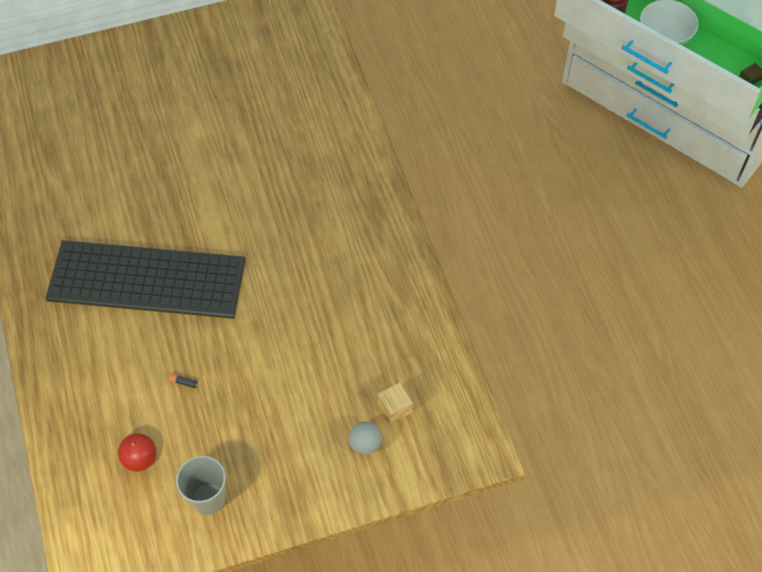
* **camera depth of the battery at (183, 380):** 2.13m.
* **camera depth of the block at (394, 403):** 2.07m.
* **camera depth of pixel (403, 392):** 2.08m.
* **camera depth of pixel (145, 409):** 2.12m.
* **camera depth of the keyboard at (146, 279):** 2.23m.
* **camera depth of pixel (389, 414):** 2.07m.
